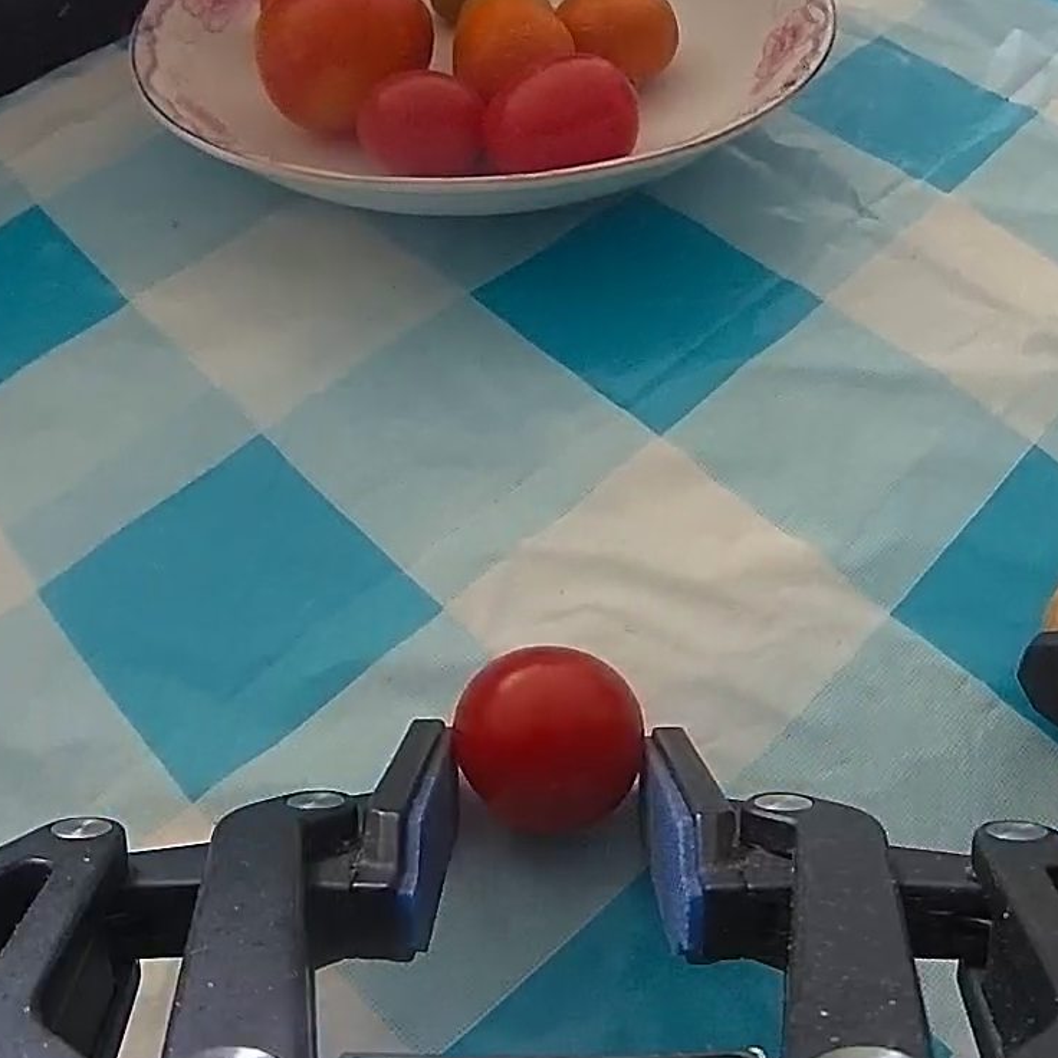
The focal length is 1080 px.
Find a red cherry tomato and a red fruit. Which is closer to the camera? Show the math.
Red cherry tomato: at (544, 722), depth ~ 13.7 cm
Red fruit: at (568, 112), depth ~ 20.9 cm
Comparison: 13.7 < 20.9
Closer: red cherry tomato
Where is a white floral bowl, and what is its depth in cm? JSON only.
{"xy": [752, 2], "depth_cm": 25.8}
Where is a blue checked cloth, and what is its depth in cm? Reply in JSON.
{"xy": [65, 469], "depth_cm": 19.4}
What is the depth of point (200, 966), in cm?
7.4
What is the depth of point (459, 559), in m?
0.183
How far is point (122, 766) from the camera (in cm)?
15.8
